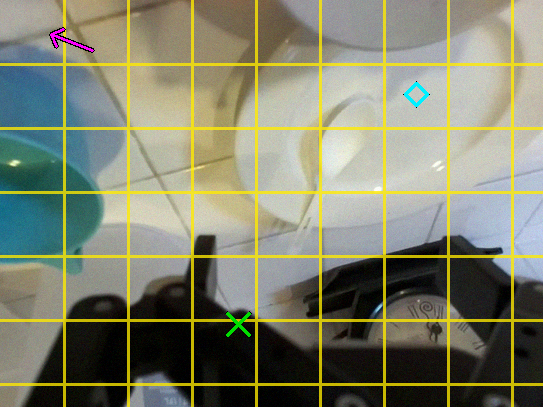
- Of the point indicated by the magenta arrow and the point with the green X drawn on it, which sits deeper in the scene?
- Looking at the point indicated by the magenta arrow and the point with the green X drawn on it, the one further back is the point indicated by the magenta arrow.
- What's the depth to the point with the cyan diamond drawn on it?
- From the lens, the point with the cyan diamond drawn on it is about 258 millimetres away.
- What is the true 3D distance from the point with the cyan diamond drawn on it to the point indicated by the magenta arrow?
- The real-world distance between the point with the cyan diamond drawn on it and the point indicated by the magenta arrow is approximately 203 millimetres.
